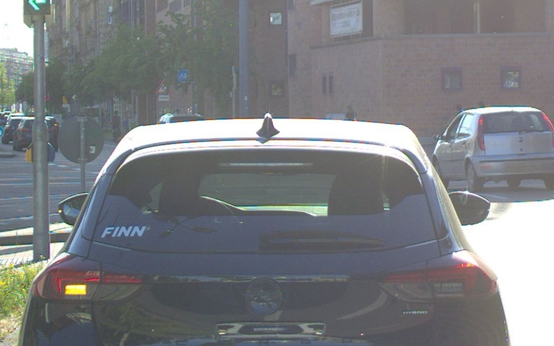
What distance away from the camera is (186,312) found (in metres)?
5.84

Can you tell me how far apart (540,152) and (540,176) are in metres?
0.64

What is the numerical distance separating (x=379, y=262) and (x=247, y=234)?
0.83 m

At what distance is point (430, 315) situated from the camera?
18.9ft

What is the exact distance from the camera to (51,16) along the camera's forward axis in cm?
1804

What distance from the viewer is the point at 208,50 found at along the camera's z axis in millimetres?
79130

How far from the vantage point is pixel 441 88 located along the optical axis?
7441 centimetres

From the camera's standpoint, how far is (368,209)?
19.6ft

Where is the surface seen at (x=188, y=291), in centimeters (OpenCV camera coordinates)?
(-28, 37, 579)

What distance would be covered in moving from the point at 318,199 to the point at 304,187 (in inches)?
2.5

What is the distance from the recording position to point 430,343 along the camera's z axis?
5.82 m

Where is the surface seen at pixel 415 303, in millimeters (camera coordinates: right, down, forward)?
(436, 409, 5770)

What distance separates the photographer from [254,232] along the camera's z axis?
811cm

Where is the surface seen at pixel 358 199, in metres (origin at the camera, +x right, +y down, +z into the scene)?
(0.27, 0.09, 6.13)

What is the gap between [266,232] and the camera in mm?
8160
